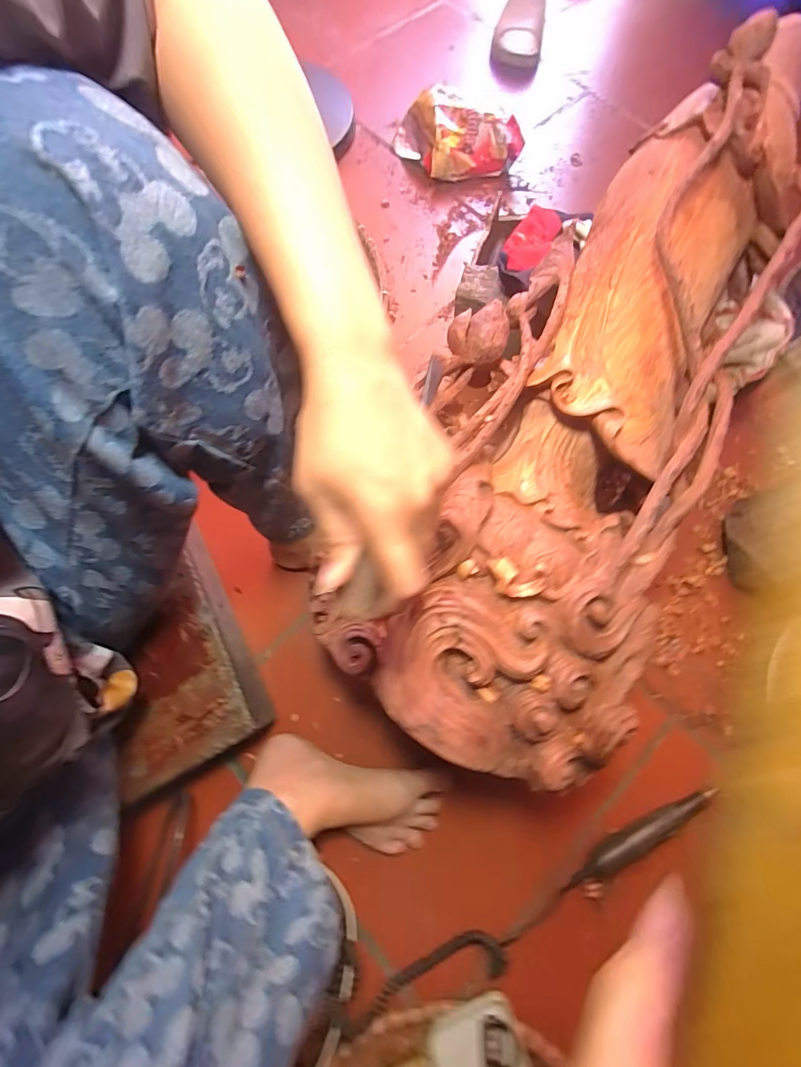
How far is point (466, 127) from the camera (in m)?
0.724
